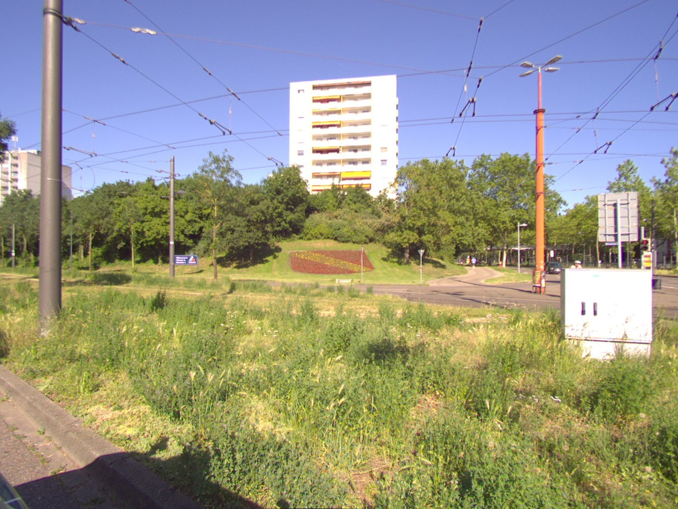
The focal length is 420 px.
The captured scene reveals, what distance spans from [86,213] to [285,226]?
2220 centimetres

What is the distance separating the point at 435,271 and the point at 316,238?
1558 centimetres

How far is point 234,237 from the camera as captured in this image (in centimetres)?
4212

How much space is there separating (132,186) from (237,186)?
154ft

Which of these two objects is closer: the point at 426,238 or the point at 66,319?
the point at 66,319

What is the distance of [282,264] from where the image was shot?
1860 inches

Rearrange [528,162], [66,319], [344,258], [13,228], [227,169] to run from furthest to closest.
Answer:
[528,162], [13,228], [344,258], [227,169], [66,319]

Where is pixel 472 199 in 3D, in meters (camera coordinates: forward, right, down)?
(69.85, 21.47, -8.69)

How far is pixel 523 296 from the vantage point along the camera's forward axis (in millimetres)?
22583

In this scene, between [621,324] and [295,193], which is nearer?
[621,324]

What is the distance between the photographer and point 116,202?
52481 mm

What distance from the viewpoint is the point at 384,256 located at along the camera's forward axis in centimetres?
5036

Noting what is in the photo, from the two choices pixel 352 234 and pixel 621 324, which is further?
pixel 352 234

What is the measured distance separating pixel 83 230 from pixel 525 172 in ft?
215

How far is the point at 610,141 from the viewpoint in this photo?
561 inches

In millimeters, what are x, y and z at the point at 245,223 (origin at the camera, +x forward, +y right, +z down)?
(43429, -9737, -3152)

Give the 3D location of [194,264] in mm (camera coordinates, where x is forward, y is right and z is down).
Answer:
(45310, -15808, 988)

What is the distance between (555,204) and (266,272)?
53.5 m

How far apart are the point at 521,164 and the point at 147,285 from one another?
64.9m

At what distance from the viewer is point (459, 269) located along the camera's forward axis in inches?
2276

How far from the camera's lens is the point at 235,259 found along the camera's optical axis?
5018 cm

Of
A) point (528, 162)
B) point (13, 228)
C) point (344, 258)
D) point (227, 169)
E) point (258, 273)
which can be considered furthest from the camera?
point (528, 162)

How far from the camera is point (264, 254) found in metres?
50.4
